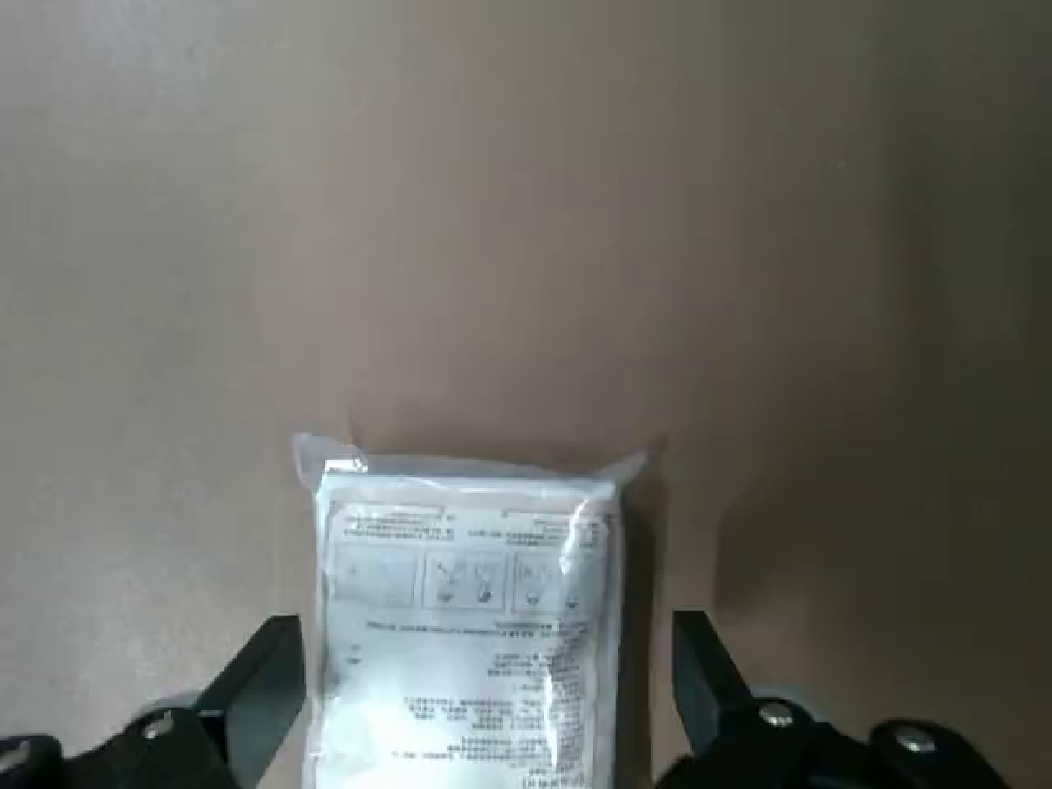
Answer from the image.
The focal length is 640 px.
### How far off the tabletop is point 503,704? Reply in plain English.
Its height is 2.1 cm.

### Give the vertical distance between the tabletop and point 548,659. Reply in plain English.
It's 2.0 cm up.

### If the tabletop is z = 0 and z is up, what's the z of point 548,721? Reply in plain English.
It's 2.0 cm up.

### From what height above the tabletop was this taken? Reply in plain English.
The camera is at 16.8 cm.

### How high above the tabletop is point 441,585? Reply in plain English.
Its height is 1.9 cm.

